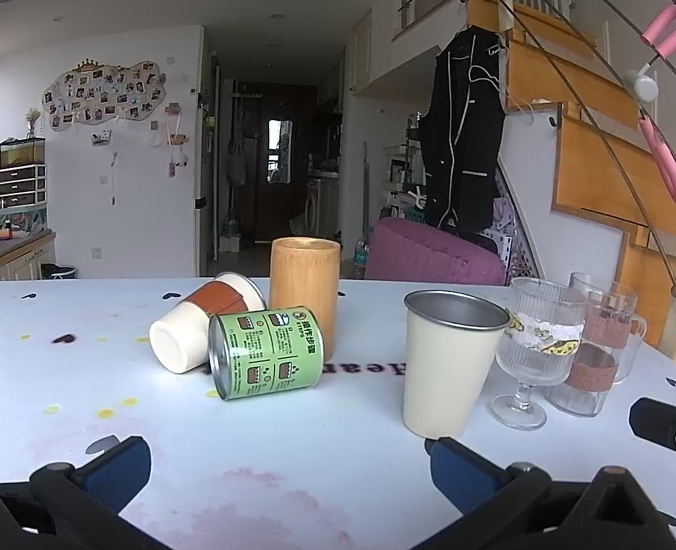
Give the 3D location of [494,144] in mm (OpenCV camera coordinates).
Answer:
(437, -372, 1094)

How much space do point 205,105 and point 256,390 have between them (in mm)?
3032

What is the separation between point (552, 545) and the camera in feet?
0.18

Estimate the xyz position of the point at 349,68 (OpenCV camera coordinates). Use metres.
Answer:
(0.117, -1.499, 2.812)

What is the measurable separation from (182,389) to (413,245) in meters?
1.05

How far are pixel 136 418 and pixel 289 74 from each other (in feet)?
14.24

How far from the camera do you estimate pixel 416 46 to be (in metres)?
1.59

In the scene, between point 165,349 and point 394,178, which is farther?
point 394,178

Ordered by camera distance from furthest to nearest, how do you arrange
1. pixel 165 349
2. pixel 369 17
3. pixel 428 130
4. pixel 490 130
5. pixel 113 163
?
pixel 113 163
pixel 369 17
pixel 428 130
pixel 490 130
pixel 165 349

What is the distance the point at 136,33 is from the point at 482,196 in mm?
2595

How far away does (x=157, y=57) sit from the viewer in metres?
2.46

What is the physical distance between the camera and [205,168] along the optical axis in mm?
3068

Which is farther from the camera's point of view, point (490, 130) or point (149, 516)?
point (490, 130)

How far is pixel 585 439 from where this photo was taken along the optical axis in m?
0.32

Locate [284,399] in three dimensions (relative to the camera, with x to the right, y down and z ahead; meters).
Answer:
(-0.046, 0.106, 0.352)

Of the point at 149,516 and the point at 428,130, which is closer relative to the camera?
the point at 149,516

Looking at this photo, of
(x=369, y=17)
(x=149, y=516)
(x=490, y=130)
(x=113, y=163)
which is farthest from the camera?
(x=113, y=163)

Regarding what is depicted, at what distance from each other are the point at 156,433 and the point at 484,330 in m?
0.25

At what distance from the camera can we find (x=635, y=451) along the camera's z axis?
0.30 m

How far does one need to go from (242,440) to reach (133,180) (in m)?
2.78

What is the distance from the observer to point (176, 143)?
2631 millimetres

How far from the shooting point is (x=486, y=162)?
3.675 ft

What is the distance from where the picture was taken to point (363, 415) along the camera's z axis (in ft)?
1.11
